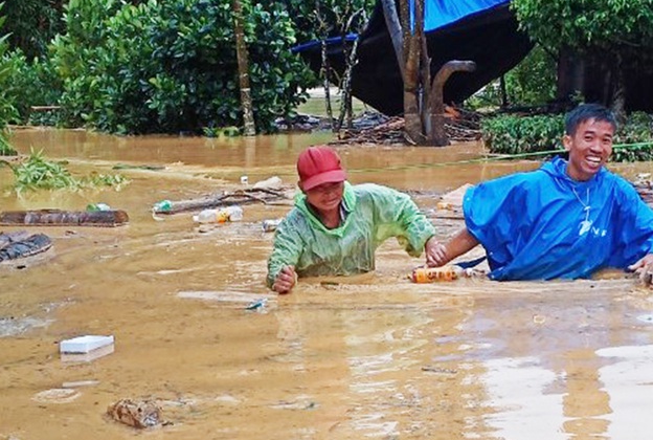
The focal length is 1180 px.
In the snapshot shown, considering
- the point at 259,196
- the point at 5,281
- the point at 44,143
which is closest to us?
the point at 5,281

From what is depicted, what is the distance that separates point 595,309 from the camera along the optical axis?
4.91m

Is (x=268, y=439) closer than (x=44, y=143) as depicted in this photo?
Yes

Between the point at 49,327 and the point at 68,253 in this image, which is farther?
the point at 68,253

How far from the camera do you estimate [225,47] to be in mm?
19262

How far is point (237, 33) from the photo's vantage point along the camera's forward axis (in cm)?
1841

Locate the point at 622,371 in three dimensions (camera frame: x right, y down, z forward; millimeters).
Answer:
(979, 501, 3881)

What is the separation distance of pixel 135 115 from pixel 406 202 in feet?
48.2

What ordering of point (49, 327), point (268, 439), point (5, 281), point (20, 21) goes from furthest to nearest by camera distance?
point (20, 21), point (5, 281), point (49, 327), point (268, 439)

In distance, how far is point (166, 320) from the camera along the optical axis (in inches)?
205

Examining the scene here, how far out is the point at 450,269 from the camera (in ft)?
19.8

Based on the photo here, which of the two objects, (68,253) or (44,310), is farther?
(68,253)

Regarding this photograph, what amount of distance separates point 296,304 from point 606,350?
171 cm

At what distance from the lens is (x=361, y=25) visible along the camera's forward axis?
19.0 m

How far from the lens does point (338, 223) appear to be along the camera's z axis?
598 centimetres

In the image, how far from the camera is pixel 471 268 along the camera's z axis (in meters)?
6.21

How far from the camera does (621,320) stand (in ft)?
15.4

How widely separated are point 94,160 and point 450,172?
4.97m

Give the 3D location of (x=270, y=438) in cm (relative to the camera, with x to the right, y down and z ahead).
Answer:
(-16, 62, 336)

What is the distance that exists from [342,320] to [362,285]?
0.88 metres

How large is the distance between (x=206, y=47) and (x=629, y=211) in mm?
14082

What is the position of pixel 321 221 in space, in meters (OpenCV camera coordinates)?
(-0.02, 0.01, 5.94)

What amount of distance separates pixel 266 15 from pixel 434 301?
1412 centimetres
